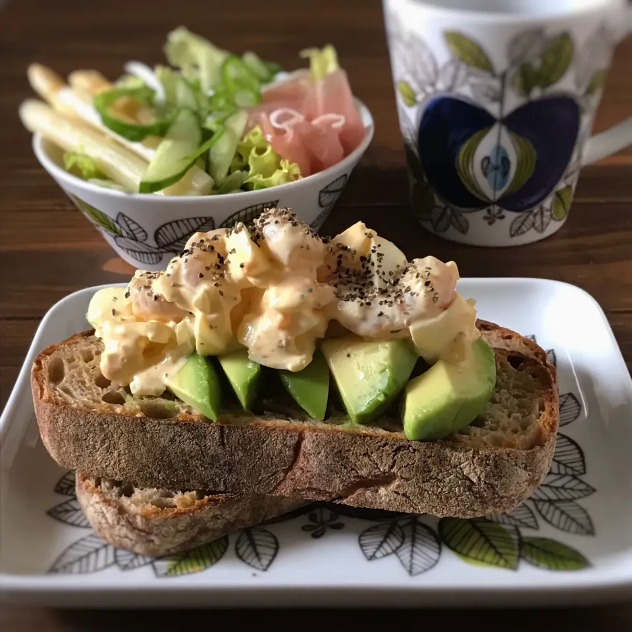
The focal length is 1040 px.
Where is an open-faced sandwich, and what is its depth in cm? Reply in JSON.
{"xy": [296, 382], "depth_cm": 30.8}
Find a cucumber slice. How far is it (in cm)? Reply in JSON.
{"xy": [173, 153], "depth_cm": 41.5}
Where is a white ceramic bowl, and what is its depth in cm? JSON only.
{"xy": [188, 216], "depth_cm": 39.1}
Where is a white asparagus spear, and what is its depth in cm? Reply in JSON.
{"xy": [178, 187], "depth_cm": 40.5}
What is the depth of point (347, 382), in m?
0.303
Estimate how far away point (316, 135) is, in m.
0.420
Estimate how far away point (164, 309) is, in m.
0.307
